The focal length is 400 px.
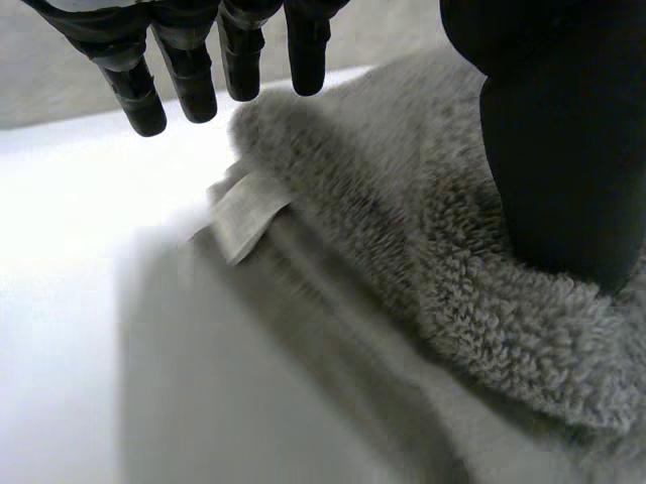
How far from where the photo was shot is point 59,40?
503 millimetres

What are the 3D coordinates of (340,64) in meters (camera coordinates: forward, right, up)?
(0.692, 0.029, 0.319)

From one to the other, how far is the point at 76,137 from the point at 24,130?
9.0cm

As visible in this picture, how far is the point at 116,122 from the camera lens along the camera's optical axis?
0.51 metres

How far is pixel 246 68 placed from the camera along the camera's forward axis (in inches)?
10.33

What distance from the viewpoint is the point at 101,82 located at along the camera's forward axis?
54.4 cm

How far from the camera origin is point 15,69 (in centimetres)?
49.7

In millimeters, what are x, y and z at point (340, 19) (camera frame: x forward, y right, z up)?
(657, 28, 378)

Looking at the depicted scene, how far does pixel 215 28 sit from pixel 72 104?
22.7 centimetres

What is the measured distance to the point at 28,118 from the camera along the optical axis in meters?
0.52

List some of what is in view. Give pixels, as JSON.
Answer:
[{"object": "white label", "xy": [242, 213]}]

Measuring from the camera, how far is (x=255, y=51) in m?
0.26

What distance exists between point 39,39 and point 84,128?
0.12 m

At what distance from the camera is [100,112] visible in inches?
21.96
